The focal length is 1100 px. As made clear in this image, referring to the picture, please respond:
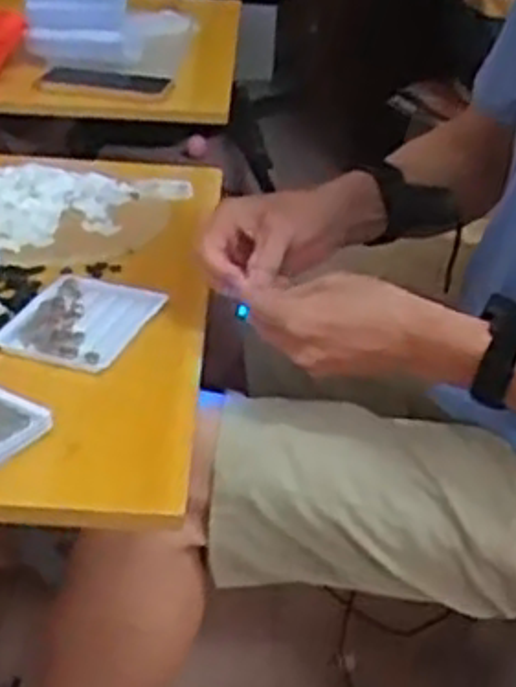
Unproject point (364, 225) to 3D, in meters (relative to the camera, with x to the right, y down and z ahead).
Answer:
(0.088, -0.098, 0.917)

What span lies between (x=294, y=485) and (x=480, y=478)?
0.434 feet

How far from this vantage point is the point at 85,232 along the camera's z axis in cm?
99.4

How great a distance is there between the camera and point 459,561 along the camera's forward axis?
78.9 cm

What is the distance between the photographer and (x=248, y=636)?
1.29m

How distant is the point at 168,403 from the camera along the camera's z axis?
794mm

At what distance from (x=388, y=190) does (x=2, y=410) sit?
375mm

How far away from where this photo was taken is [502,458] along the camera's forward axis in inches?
31.58

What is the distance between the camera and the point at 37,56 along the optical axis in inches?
55.00

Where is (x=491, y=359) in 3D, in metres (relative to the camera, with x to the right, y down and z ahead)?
(0.153, 0.011, 0.722)

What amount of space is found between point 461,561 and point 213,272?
282 mm

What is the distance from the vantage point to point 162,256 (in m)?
0.94

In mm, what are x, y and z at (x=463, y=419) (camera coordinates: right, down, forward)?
(158, 59, 844)

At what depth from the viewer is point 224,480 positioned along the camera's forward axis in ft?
2.58

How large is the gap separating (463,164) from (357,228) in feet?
0.51

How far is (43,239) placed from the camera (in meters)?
0.97
